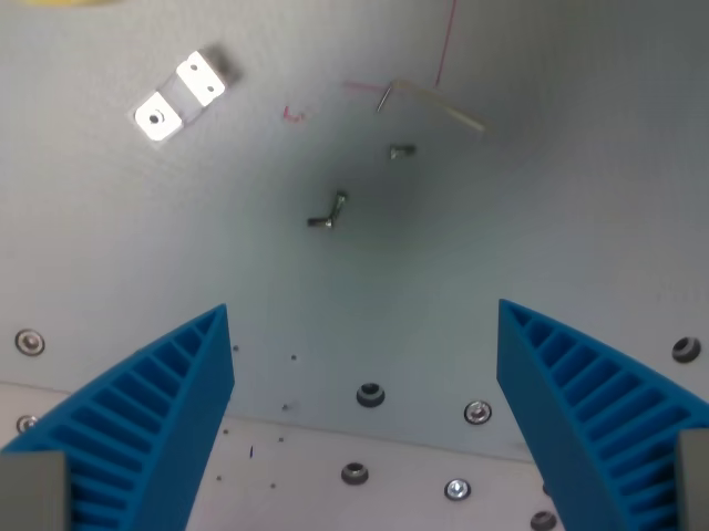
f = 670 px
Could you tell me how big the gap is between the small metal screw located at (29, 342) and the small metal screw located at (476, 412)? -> 26.1 cm.
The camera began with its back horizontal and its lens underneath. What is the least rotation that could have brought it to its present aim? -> 21°.
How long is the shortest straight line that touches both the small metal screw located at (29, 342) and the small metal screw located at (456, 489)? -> 26.8 cm.
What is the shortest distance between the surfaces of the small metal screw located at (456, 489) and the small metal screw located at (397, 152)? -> 21.7 cm.
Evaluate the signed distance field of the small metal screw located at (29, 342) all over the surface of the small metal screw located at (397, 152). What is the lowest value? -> 23.4 cm.
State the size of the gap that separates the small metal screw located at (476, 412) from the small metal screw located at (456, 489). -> 4.3 cm.
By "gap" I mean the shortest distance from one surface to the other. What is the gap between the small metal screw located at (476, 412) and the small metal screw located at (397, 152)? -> 16.3 cm.
